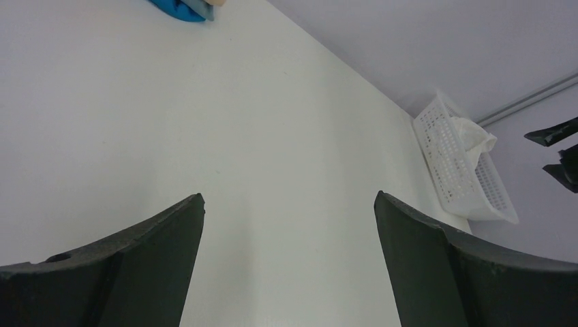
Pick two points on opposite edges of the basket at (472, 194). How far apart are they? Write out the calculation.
Physical span ≈ 32.4 cm
Edge pixels: (430, 103), (484, 220)
Span in the image = √((484 - 430)² + (220 - 103)²) = 129 px
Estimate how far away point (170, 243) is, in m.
0.11
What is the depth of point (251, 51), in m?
0.46
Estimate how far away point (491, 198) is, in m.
0.82
